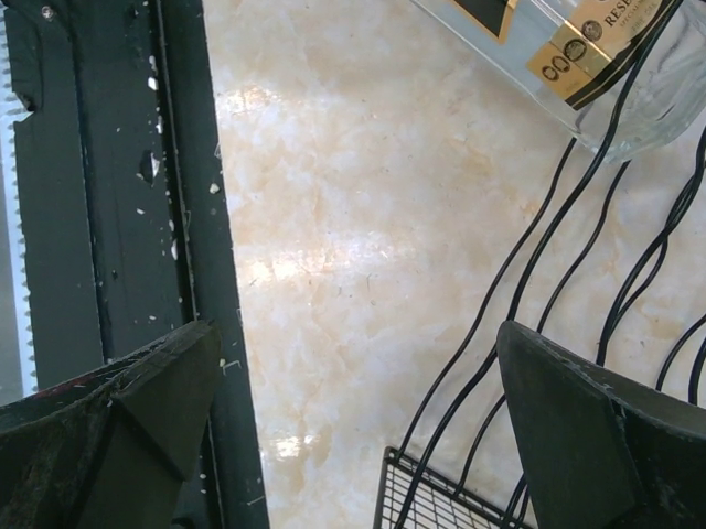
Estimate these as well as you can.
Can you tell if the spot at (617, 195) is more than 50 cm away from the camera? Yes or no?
No.
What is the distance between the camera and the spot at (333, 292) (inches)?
Approximately 13.0 in.
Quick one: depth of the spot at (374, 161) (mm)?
Approximately 332 mm.
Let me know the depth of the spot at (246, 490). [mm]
Approximately 334 mm.
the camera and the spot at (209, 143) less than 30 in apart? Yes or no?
Yes.
